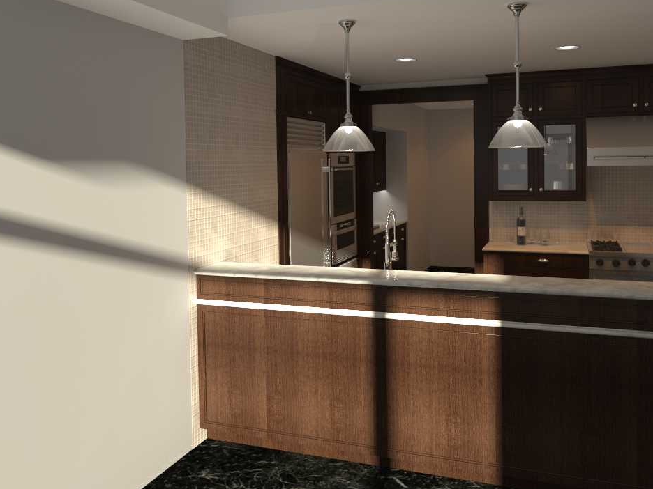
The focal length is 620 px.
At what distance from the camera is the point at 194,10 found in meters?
3.17

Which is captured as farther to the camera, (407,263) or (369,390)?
(407,263)

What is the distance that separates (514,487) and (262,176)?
8.64 ft

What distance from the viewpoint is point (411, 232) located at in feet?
29.5

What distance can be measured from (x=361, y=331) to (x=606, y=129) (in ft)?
11.3

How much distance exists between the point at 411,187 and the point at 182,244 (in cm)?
571

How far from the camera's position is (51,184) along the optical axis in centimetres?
275

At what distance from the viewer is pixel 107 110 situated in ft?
9.98

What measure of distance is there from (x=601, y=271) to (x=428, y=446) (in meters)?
2.89

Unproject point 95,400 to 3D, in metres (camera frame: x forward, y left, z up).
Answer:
(3.11, 1.12, -0.75)

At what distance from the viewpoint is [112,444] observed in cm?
324

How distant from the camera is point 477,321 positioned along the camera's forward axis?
3253 millimetres

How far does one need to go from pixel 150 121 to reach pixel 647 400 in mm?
2910

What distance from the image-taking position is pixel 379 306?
346cm

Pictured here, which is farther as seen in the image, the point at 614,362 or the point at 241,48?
the point at 241,48

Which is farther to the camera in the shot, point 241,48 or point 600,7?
point 241,48

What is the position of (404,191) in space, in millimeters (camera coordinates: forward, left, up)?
(8717, -1108, 759)

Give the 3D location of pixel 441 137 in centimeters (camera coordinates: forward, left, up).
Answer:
(994, -189, 175)

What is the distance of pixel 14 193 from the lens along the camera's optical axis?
8.42 feet

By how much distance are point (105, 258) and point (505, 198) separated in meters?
4.12

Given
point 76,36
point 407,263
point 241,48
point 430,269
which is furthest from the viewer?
point 430,269

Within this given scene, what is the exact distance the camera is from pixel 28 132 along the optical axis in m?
2.61

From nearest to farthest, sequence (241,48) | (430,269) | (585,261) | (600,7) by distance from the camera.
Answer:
(600,7) < (241,48) < (585,261) < (430,269)
